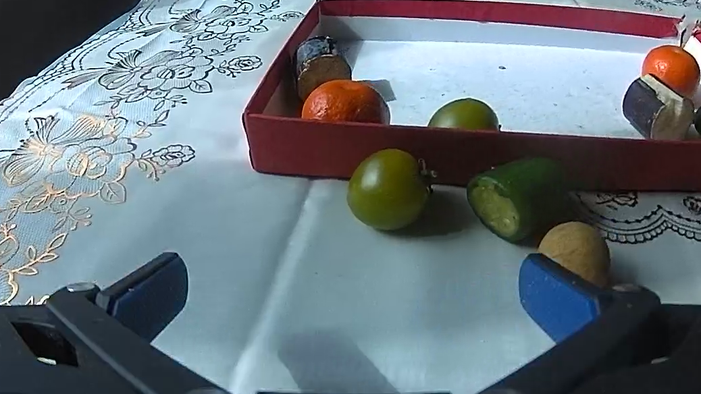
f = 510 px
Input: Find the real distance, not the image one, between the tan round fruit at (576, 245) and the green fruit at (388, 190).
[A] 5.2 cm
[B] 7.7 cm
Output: B
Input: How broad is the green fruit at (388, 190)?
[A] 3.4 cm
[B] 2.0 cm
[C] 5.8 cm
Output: A
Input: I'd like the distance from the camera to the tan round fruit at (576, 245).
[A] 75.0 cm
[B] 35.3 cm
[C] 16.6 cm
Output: C
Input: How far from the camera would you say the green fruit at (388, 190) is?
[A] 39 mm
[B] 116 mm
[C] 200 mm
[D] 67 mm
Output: C
